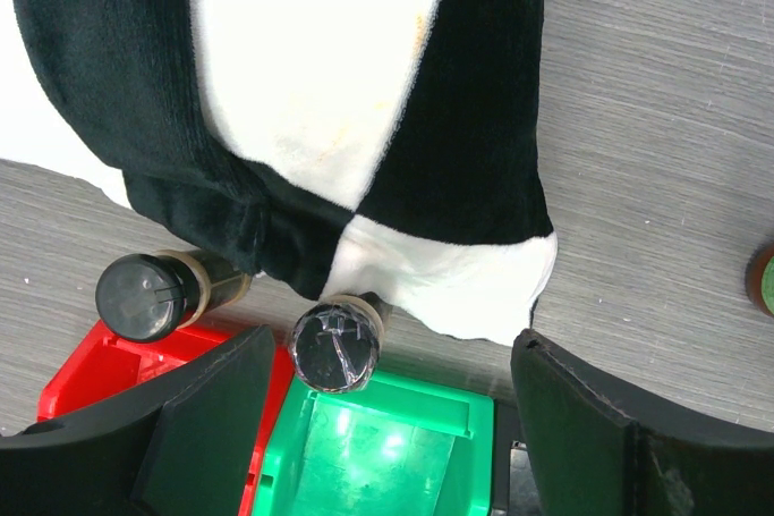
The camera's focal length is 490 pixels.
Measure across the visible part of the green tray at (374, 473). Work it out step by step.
True span: about 12.3 cm
Edges: (264, 458), (491, 458)
Span in the image = 491 - 264 = 227 px
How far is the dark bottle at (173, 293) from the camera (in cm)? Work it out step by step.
True span: about 3.6 cm
Edges: (153, 255), (189, 323)
Span in the image = sqrt((189 - 153)^2 + (323 - 255)^2) = 77 px
Distance = focal length * true span / span in the image = 490 * 3.6 / 77 = 22.9 cm
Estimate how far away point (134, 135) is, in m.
0.18
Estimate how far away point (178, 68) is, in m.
0.15
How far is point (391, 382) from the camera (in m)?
0.29
